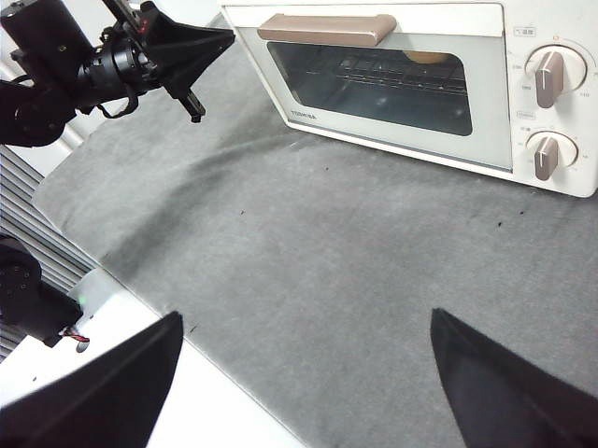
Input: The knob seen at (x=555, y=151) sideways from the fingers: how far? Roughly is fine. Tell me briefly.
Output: It's 19 cm to the right.
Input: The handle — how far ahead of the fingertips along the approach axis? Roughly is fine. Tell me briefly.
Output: About 27 cm, forward only.
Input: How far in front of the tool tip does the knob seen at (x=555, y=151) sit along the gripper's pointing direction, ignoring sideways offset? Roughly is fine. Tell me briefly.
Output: 21 cm or so.
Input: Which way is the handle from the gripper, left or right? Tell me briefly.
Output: Right, judging by the image.
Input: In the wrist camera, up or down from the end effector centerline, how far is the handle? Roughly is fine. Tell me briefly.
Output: Jog 9 cm up.
